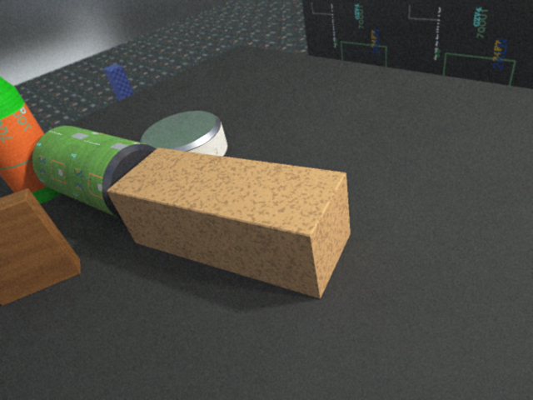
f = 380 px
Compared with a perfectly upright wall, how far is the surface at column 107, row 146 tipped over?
~90 deg

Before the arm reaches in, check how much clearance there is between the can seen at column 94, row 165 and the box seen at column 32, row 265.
~0.036 m

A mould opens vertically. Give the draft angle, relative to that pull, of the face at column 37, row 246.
~0 deg

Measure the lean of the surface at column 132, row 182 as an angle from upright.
~90 deg

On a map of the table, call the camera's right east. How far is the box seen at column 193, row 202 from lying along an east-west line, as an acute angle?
~28 deg

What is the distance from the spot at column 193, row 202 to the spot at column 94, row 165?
~0.110 m

